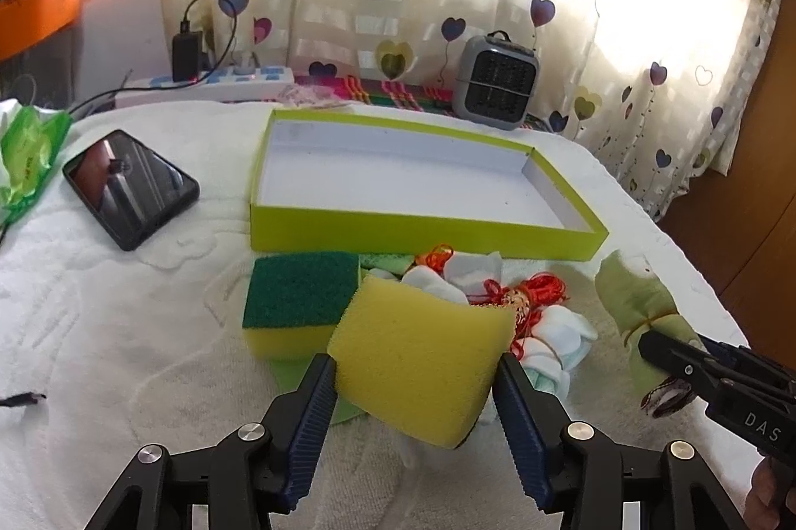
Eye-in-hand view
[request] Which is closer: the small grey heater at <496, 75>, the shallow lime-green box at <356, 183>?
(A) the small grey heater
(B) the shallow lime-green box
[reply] B
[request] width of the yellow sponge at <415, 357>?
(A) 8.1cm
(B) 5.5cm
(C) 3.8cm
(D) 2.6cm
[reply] B
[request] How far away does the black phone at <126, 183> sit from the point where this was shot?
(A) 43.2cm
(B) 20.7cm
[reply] B
